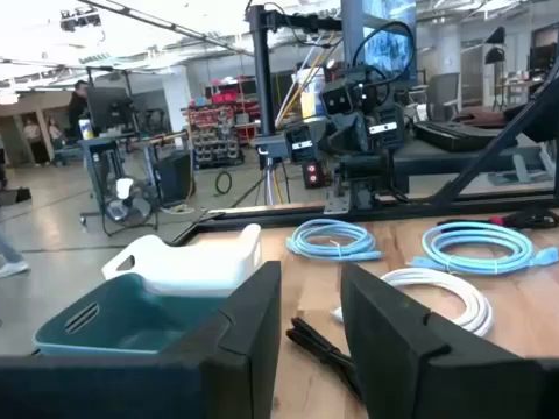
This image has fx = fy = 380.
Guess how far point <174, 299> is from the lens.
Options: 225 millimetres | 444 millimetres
444 millimetres
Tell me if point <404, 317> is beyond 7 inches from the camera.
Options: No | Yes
No
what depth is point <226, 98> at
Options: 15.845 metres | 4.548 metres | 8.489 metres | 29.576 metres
4.548 metres
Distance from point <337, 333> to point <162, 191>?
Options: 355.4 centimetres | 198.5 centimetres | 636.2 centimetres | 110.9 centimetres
355.4 centimetres
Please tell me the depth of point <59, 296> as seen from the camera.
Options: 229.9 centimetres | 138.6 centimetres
229.9 centimetres
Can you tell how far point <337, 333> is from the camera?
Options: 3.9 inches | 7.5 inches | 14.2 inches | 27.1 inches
14.2 inches
